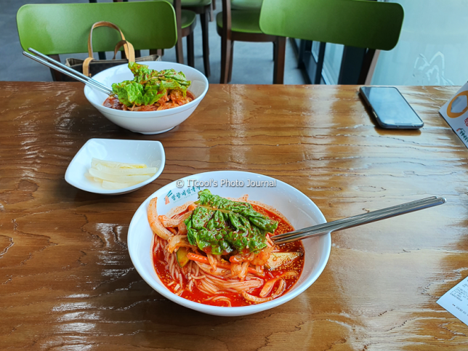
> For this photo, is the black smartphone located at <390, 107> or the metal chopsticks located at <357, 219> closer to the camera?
The metal chopsticks is nearer.
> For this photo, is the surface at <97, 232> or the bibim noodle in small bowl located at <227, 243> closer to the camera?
The bibim noodle in small bowl located at <227, 243> is nearer.
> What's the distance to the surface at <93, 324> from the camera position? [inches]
Maybe 16.9 in.
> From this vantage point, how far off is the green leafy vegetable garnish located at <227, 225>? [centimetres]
I'd estimate 44.0 cm.
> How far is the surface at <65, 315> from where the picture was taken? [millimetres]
Estimated at 437 mm.
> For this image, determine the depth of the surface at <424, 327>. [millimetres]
The depth is 435 mm.
